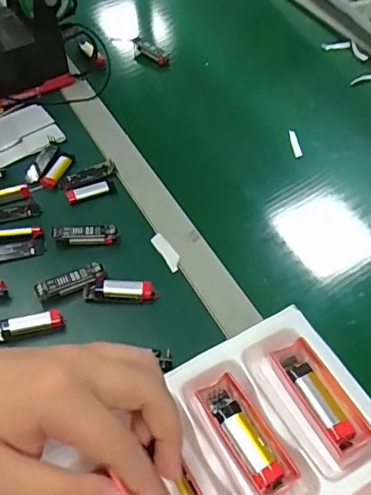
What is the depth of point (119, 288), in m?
0.49
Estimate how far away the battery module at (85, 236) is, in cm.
53.9
